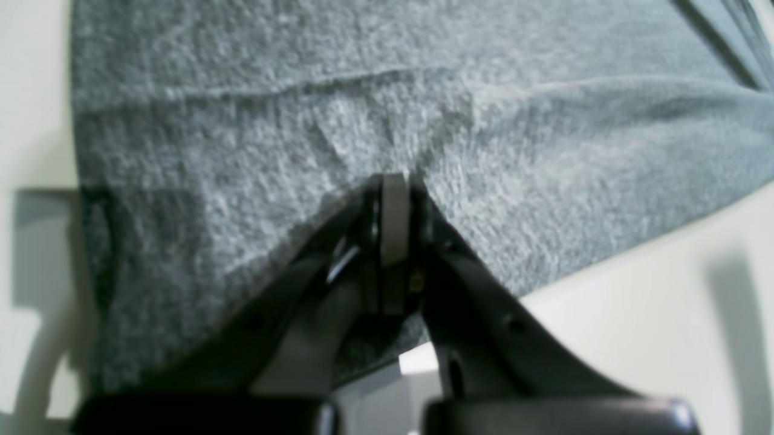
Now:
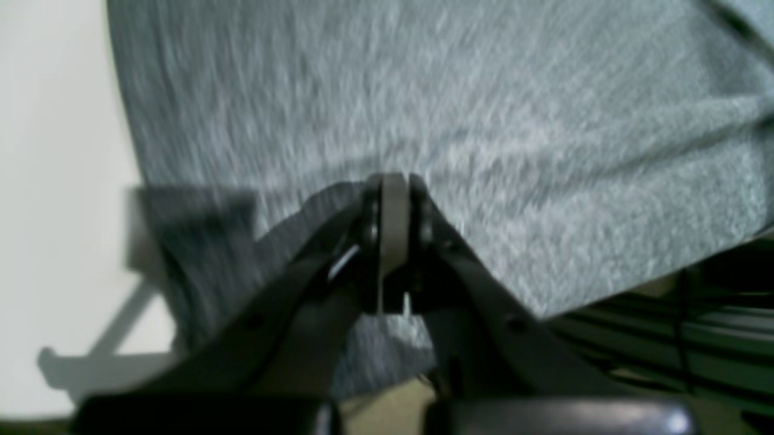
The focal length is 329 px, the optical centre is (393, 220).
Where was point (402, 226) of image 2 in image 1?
moved
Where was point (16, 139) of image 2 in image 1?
out of view
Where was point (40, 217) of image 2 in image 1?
out of view
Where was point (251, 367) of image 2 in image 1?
on the gripper
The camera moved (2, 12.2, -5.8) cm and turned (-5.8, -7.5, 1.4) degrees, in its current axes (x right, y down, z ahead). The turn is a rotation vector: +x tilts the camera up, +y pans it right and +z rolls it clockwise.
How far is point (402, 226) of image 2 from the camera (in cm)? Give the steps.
In image 1: it moved, so can't triangulate
Depth by eye ≈ 9.9 cm
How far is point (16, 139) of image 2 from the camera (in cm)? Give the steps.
In image 1: out of view, so can't triangulate
Depth by eye ≈ 12.8 cm
